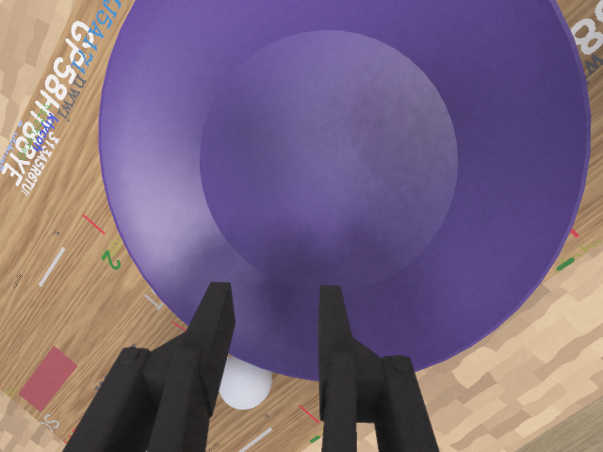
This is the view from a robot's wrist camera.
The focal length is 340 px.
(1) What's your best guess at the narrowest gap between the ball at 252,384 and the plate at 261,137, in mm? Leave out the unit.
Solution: 10
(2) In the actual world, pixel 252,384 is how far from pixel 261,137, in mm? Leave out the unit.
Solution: 167
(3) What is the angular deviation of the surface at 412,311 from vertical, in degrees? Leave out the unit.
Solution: 61
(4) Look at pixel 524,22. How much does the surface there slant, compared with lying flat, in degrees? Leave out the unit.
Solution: 34
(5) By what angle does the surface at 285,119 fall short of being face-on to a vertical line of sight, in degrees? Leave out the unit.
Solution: 0
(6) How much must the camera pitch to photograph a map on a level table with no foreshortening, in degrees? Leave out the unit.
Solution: 20
